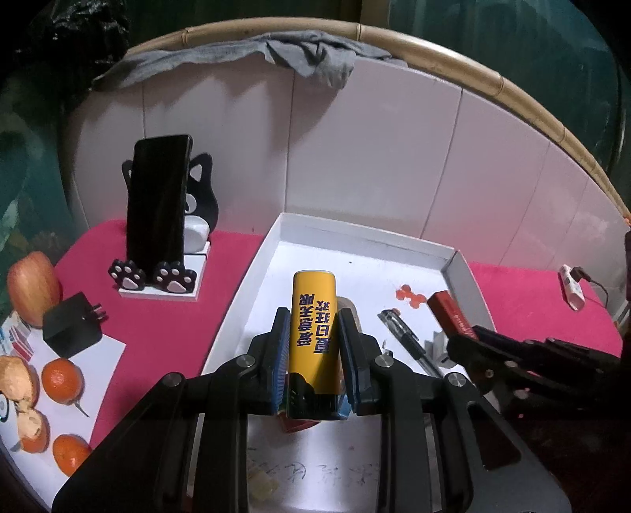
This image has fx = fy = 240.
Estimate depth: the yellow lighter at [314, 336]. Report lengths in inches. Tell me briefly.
Looks like 4.4 inches.
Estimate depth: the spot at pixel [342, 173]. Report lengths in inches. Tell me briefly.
Looks like 10.9 inches.
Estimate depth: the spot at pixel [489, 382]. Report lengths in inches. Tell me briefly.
Looks like 3.6 inches.
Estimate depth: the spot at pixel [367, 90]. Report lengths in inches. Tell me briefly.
Looks like 8.5 inches.
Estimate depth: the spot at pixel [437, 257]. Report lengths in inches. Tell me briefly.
Looks like 11.7 inches.
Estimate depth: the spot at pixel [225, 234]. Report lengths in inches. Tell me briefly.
Looks like 12.6 inches.
